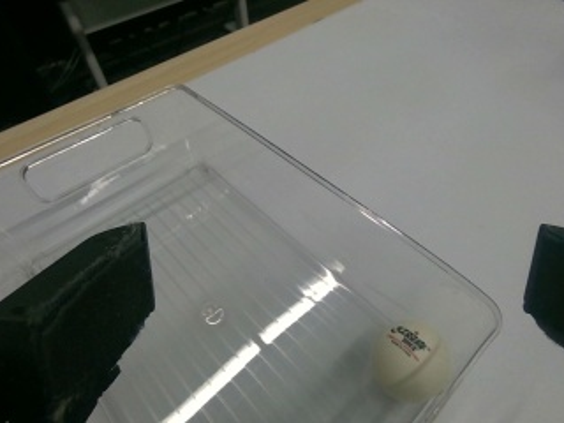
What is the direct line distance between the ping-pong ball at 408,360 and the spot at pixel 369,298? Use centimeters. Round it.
7 cm

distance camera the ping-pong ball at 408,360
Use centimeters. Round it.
18 cm

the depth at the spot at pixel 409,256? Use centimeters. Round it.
27 cm

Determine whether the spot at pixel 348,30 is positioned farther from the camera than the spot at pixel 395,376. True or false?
true

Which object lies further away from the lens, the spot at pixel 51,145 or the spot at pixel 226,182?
the spot at pixel 226,182

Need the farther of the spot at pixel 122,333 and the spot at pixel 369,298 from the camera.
the spot at pixel 369,298

